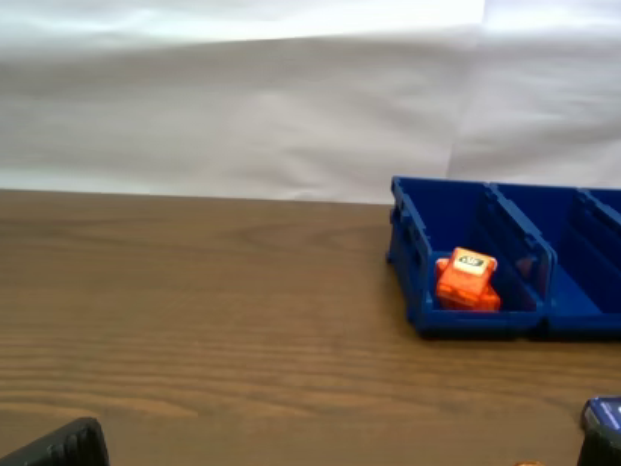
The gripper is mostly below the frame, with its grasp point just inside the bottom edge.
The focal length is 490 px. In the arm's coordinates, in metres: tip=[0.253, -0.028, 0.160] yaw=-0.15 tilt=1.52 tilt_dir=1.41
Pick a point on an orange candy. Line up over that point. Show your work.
Orange candy: at (467, 279)
Where the gripper would land: below the picture
Error right in the picture ≈ 0.105 m
Error up in the picture ≈ 0.285 m
Picture right, in the arm's axes = (cos(yaw), sin(yaw)) = (cos(-0.15), sin(-0.15)) = (0.989, -0.149)
Picture up, in the arm's axes = (-sin(yaw), cos(yaw)) = (0.149, 0.989)
Move = error right · picture right + error up · picture up = 0.105 · (0.989, -0.149) + 0.285 · (0.149, 0.989) = (0.146, 0.266) m
Goal = tip + move = (0.253, -0.028) + (0.146, 0.266) = (0.399, 0.238) m
Distance to move = √(0.146² + 0.266²) = 0.303 m
Lined up before moving (within 0.02 m)? 0.303 ≥ 0.02, so no
